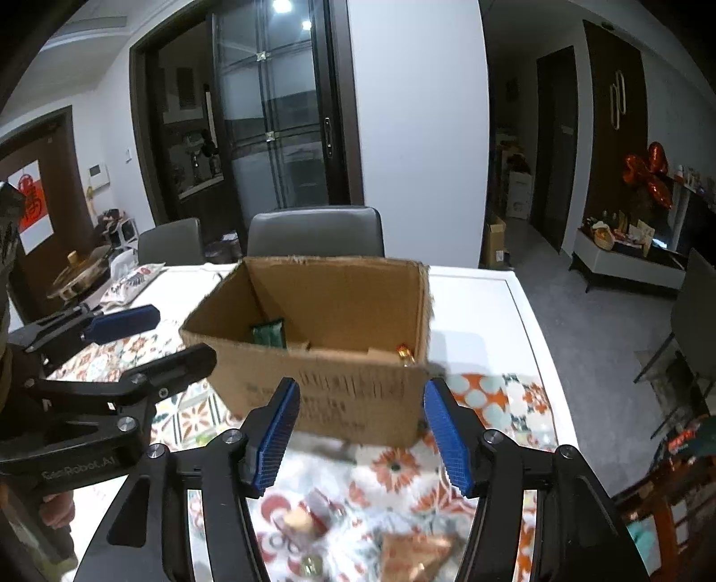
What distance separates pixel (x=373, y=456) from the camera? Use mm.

268 mm

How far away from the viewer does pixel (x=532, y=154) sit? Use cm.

241.6 cm

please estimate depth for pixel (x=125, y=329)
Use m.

0.127 m

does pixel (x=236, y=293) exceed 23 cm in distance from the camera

yes

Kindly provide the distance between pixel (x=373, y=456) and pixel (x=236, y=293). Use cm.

25.3 cm

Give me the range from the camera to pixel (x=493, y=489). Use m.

0.055 m

